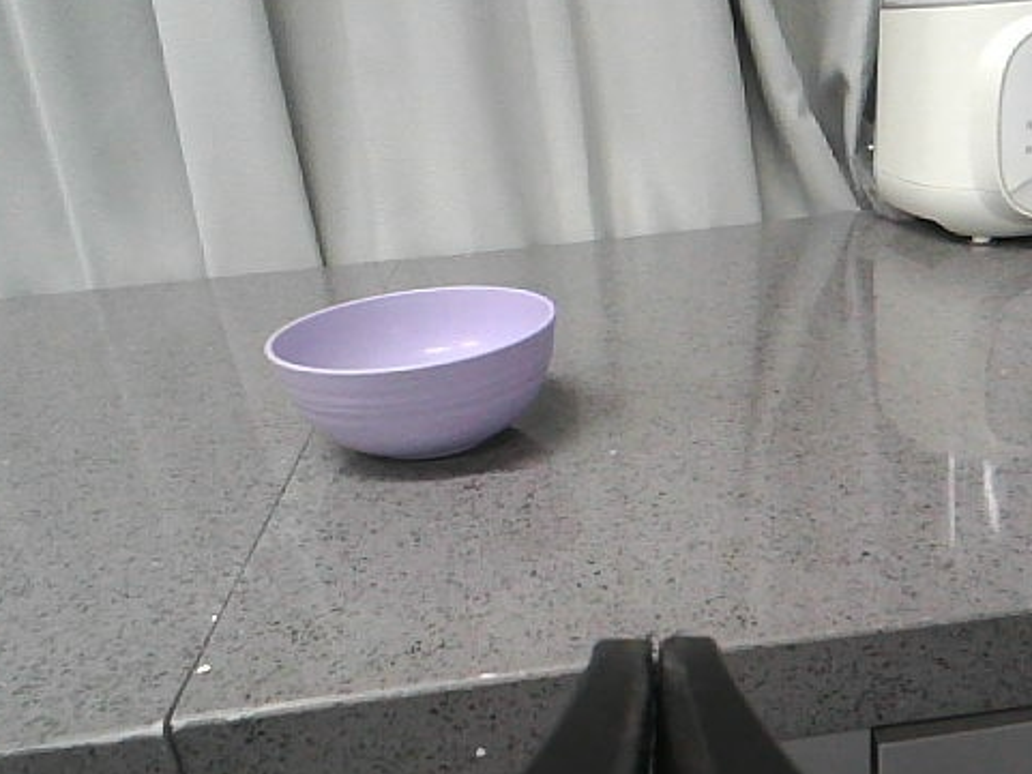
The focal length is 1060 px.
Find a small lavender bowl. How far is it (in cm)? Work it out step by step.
Pixel: (408, 376)
Edge pixels: (287, 392), (549, 357)
Size in pixels = √((549 - 287)² + (392 - 357)²) = 264 px
Actual size ≈ 11.5 cm
Distance = focal length × actual size / size in pixels = 1060 × 11.5 / 264 = 46.2 cm
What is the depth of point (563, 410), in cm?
54.8
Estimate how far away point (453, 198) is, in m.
0.915
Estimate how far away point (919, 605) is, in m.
0.355
